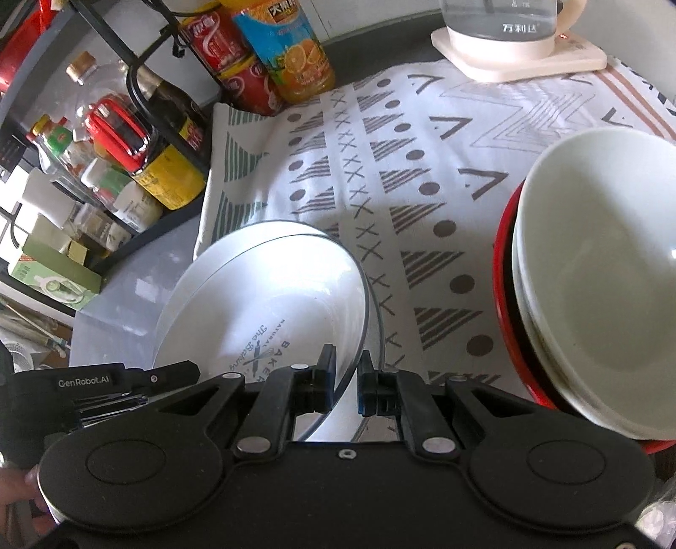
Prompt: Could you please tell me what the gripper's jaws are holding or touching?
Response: The jaws are at the dark rim of a shallow white dish with printing in its middle.

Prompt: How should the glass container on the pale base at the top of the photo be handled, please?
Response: Gently, by its handle, keeping it upright.

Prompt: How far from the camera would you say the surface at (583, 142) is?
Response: About 4.5 in.

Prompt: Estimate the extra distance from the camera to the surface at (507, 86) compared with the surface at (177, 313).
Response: About 2.6 in.

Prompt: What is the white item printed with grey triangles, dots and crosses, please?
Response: It is a patterned cloth covering the work surface.

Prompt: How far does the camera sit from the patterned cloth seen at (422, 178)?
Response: About 10.2 in.

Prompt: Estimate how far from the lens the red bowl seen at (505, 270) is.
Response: About 5.1 in.

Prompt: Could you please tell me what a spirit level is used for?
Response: A spirit level is used to check whether a surface is perfectly horizontal or vertical.

